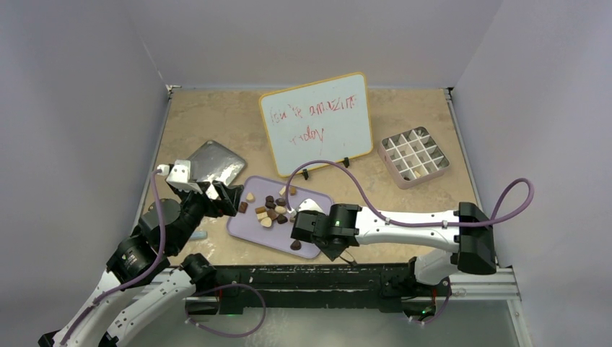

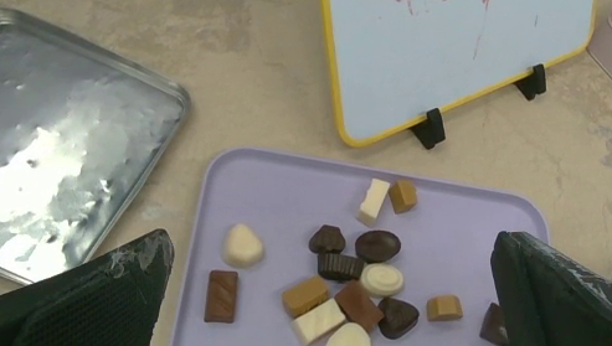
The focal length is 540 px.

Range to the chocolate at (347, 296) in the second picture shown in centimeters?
39.8 cm
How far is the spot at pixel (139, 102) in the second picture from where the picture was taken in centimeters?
45.5 cm
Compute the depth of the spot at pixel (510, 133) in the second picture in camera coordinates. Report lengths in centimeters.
52.3 cm
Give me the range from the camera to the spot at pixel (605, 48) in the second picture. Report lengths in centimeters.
58.1 cm
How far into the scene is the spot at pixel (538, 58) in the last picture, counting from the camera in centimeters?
53.0 cm
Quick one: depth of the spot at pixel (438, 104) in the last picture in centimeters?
48.0 cm
